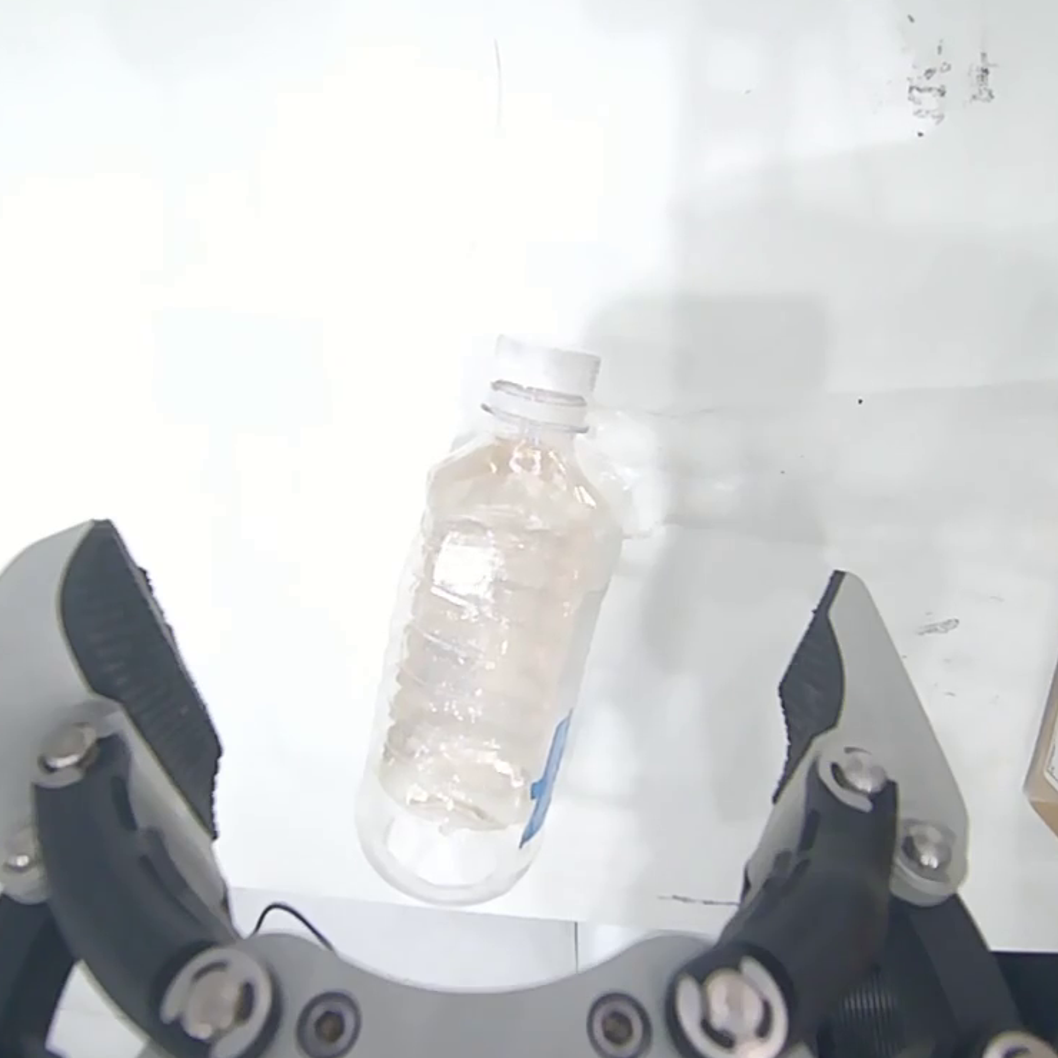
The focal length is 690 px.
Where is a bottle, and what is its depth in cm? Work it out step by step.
Pixel: (445, 814)
Edge pixels: (437, 902), (560, 351)
Span in the image = √((560 - 437)² + (902 - 351)²) = 565 px
True span ≈ 18.5 cm
Depth = focal length × true span / span in the image = 690 × 18.5 / 565 = 22.6 cm
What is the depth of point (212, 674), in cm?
28.6
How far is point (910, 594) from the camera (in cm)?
23.2
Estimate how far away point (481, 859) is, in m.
0.220
